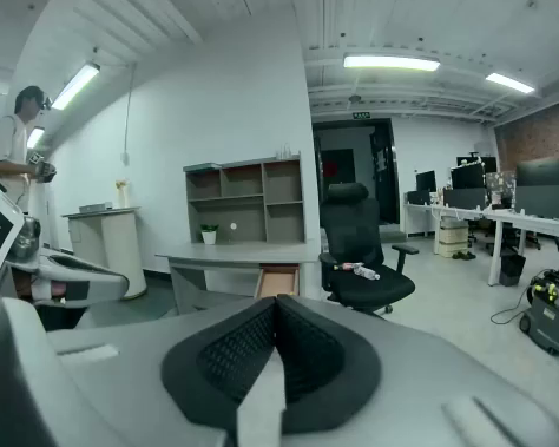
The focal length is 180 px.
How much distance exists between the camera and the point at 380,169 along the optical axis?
3.477 meters

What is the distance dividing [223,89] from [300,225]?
1287 millimetres

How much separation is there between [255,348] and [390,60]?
2360 millimetres

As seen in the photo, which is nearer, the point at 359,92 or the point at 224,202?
the point at 224,202

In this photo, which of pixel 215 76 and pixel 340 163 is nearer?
pixel 215 76

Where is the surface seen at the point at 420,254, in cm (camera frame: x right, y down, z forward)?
(216.3, 51.2, 234.9)

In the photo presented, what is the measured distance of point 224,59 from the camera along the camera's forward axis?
45.94 inches

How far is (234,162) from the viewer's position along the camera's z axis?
4.221 feet

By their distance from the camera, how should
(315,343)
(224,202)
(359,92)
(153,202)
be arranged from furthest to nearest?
(359,92) > (153,202) > (224,202) > (315,343)

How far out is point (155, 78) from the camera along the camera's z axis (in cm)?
132.4

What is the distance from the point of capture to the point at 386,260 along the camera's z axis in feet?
7.648

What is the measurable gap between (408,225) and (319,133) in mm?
2779

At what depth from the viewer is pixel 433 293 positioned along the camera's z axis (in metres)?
1.396

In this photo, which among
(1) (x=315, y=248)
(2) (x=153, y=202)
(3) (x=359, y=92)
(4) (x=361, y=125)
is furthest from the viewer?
(4) (x=361, y=125)

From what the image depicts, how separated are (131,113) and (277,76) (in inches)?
67.03

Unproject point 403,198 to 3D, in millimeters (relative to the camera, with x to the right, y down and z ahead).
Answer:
(2461, -448, 3102)

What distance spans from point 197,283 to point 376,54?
2698 millimetres

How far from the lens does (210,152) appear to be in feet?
4.304

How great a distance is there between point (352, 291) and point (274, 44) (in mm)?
1950

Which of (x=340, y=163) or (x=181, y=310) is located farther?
(x=340, y=163)

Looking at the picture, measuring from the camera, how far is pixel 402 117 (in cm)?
288.7

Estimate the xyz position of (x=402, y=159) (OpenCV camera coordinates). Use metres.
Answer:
(2.480, -1.229, 3.030)

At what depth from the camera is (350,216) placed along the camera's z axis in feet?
4.679
